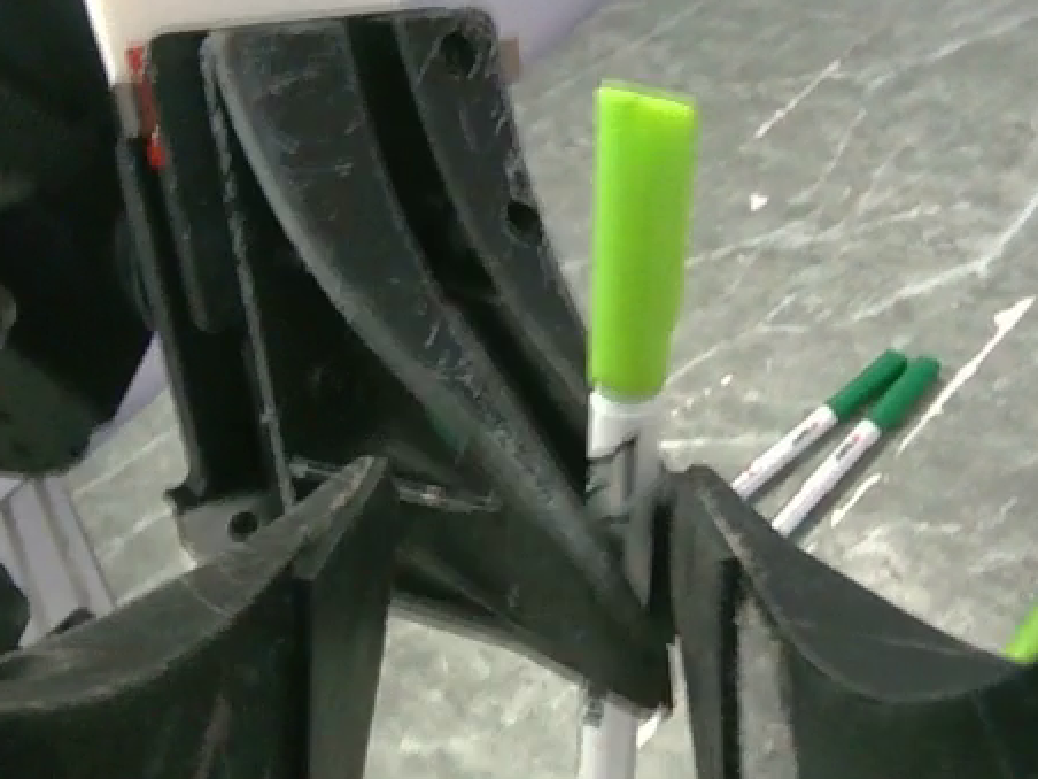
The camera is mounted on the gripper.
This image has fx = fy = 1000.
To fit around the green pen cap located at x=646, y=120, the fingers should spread 0.012 meters.
